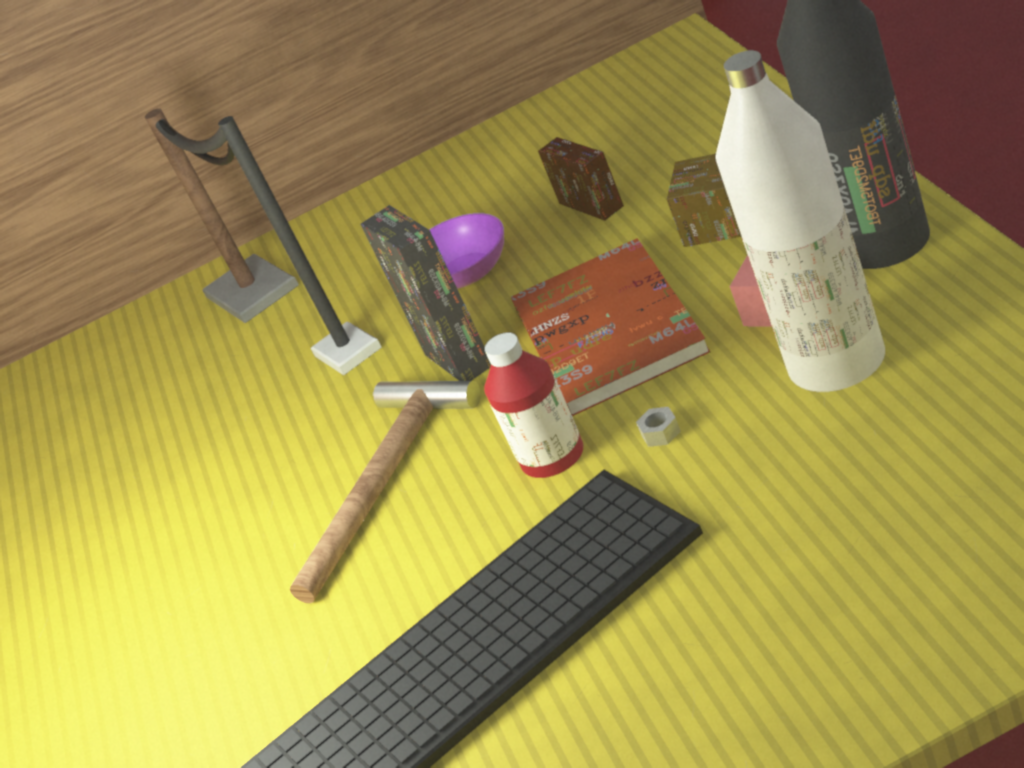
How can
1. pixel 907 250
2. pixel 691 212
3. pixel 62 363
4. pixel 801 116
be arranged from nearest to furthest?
1. pixel 801 116
2. pixel 907 250
3. pixel 691 212
4. pixel 62 363

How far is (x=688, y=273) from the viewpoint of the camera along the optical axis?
5.563 feet

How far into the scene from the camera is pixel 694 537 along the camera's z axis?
1389 mm

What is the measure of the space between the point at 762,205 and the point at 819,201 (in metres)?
0.047

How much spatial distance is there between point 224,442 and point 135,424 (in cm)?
14.7

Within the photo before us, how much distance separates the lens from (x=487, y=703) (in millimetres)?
1315

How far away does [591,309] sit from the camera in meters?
1.676

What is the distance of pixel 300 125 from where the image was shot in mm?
2040

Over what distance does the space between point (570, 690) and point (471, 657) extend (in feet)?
0.298

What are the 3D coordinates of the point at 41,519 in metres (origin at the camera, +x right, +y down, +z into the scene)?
(-0.494, 0.142, 1.772)

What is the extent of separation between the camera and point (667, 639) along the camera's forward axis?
51.89 inches

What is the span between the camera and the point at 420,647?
1386mm

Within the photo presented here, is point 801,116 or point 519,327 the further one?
point 519,327

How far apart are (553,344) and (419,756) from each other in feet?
1.624

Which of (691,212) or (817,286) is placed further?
(691,212)

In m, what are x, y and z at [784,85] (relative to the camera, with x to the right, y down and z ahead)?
(0.310, -0.339, 1.917)

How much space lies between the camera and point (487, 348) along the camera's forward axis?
1.476 metres
